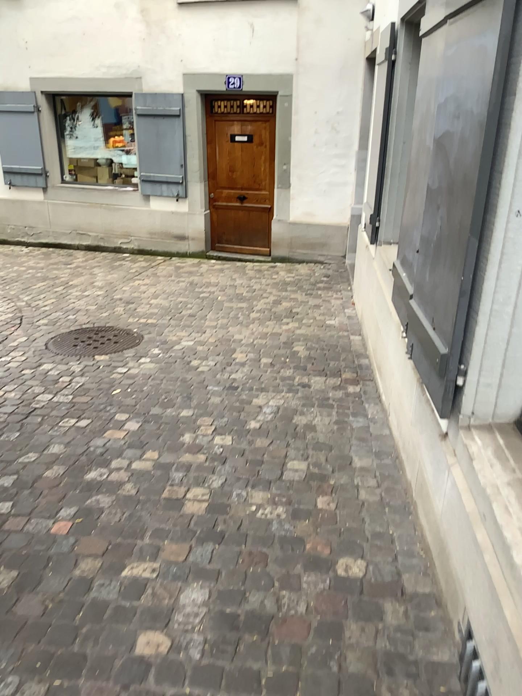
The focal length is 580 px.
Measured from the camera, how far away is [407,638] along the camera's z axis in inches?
67.0

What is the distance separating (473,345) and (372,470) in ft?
3.55

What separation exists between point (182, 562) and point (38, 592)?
48cm

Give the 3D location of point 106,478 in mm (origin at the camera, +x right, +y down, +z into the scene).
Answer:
(-693, 622, 2602)

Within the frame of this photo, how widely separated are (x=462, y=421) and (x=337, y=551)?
2.21 ft

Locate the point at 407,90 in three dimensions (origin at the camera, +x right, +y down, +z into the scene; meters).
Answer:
(0.96, -1.63, 3.76)

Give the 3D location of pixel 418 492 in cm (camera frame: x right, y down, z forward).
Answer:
(61, 59, 223)

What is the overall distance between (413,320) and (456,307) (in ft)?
1.59

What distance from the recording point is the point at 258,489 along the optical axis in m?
2.50

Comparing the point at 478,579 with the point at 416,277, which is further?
the point at 416,277

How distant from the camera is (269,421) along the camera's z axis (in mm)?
3160

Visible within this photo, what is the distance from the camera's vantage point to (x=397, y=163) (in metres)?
4.05

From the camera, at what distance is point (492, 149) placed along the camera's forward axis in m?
1.57

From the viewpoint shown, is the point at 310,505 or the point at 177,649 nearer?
the point at 177,649

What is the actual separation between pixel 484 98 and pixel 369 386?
2.22 metres

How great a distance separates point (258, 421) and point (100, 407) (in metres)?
0.94

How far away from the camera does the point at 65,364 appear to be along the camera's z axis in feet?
13.2

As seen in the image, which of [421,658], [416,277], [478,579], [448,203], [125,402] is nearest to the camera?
[478,579]

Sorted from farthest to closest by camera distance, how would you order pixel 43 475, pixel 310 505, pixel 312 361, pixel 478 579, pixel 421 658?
pixel 312 361
pixel 43 475
pixel 310 505
pixel 421 658
pixel 478 579

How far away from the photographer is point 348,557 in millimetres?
2061

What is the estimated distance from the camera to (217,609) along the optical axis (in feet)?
6.01

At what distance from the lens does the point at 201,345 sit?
4.38m

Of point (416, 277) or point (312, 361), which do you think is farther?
point (312, 361)
